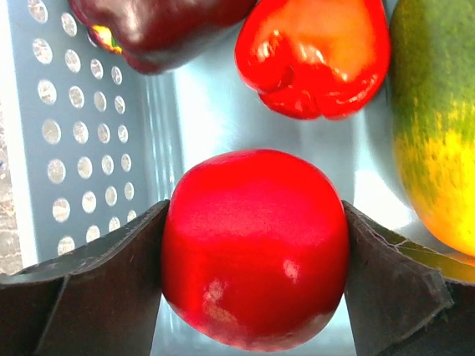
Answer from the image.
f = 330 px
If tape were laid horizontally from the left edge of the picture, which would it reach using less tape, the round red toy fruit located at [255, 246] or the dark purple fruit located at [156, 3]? the dark purple fruit
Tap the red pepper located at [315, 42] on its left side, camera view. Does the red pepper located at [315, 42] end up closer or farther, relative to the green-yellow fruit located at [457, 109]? closer
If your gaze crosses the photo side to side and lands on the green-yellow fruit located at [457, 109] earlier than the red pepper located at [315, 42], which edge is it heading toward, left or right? left
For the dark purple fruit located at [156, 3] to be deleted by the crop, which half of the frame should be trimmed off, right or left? left
